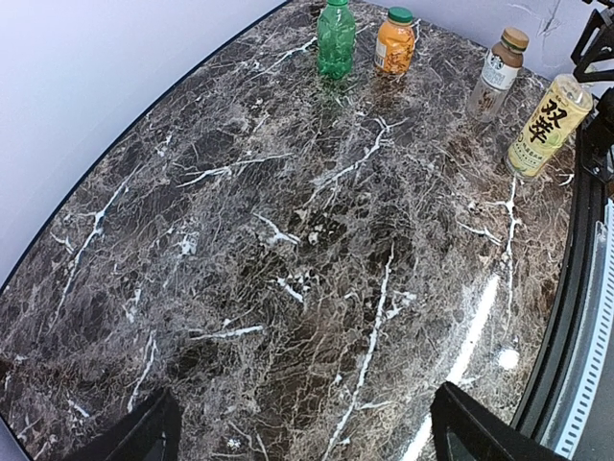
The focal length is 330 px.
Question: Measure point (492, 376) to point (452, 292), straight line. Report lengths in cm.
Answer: About 11.7cm, straight-line.

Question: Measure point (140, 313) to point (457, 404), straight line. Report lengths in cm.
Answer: About 38.1cm, straight-line.

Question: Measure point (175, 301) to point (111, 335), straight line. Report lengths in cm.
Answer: About 10.0cm, straight-line.

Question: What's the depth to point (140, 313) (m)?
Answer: Maybe 0.367m.

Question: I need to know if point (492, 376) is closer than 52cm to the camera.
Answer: yes

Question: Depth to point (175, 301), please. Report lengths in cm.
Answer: 37.3cm from the camera.

